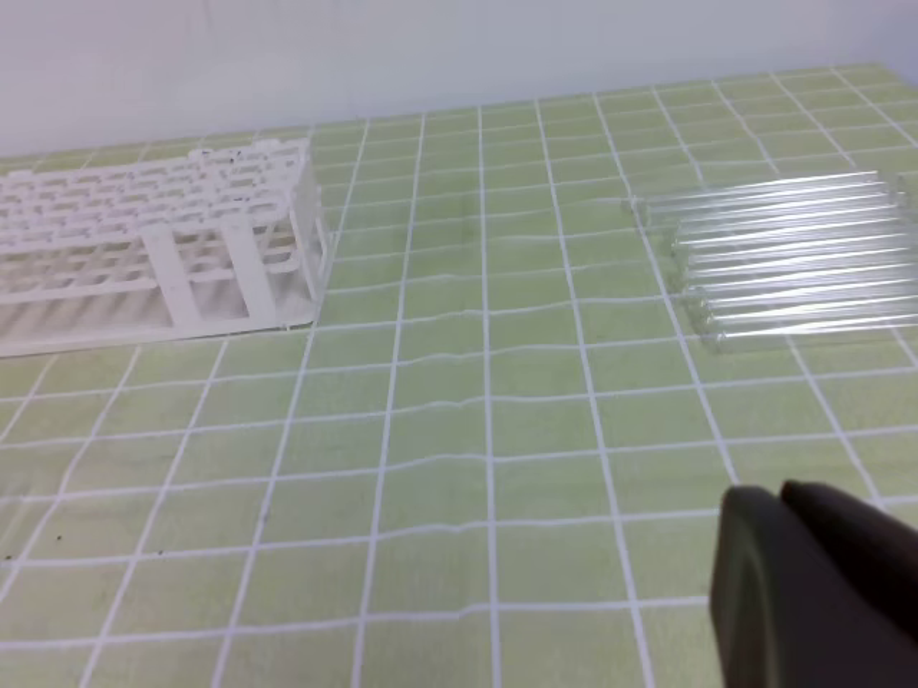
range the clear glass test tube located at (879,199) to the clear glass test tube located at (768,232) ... 0.075 meters
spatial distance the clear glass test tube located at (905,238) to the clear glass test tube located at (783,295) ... 0.090 meters
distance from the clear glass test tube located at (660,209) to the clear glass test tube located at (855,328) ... 0.159 meters
